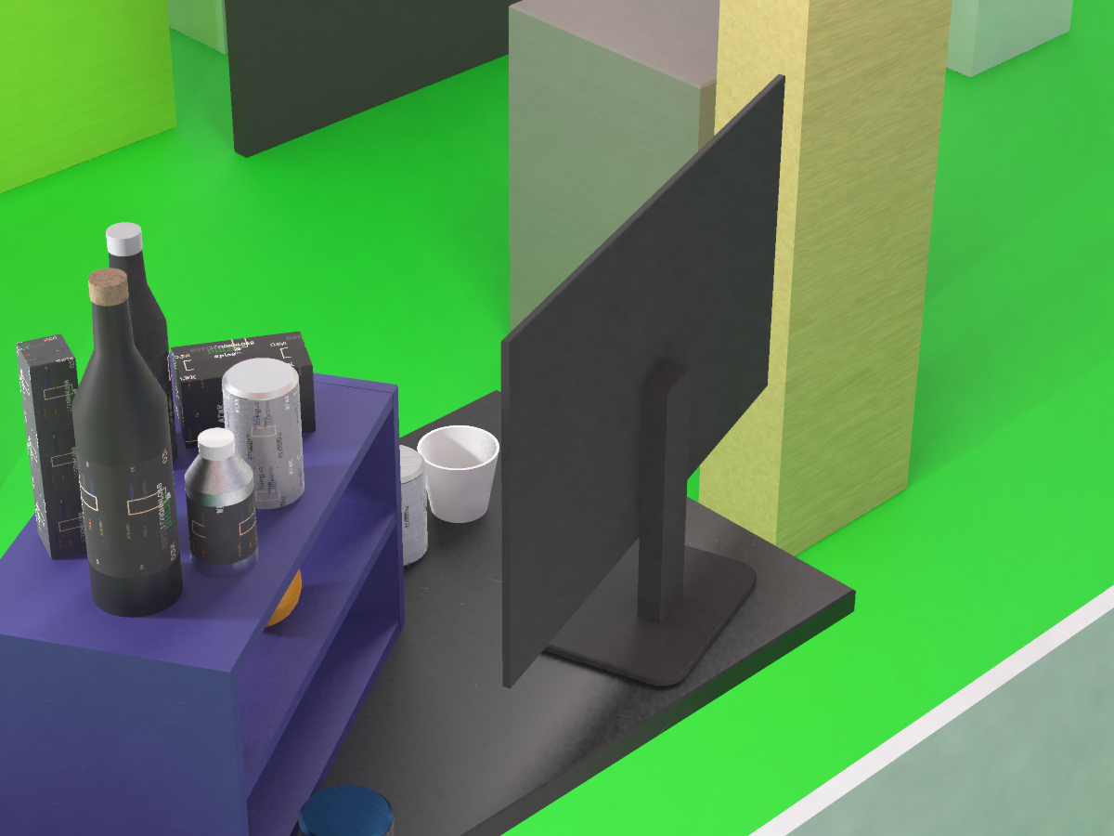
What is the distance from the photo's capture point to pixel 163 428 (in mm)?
2131

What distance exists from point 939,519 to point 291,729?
193.5cm

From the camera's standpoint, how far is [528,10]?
4.31m

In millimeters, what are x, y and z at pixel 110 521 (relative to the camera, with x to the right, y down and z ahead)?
(-362, 84, 2150)

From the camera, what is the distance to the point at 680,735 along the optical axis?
376.6 cm

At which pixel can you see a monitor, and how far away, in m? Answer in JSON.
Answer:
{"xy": [639, 417], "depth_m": 2.526}

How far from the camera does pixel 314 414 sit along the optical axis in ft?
7.98

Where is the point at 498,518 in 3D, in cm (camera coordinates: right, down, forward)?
(-6.2, 10.7, 281.8)

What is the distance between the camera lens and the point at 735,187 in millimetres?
2606

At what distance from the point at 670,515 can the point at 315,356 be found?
211.8 cm

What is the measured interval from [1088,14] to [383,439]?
12.263 ft

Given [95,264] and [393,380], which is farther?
[95,264]

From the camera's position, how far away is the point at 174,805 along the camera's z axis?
87.88 inches

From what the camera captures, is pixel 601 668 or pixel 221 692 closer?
pixel 221 692

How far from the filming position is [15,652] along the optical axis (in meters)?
2.19

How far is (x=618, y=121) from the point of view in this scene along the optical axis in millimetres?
4242

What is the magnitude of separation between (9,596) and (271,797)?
1.105ft

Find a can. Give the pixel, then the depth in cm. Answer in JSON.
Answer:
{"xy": [266, 427], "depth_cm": 228.2}
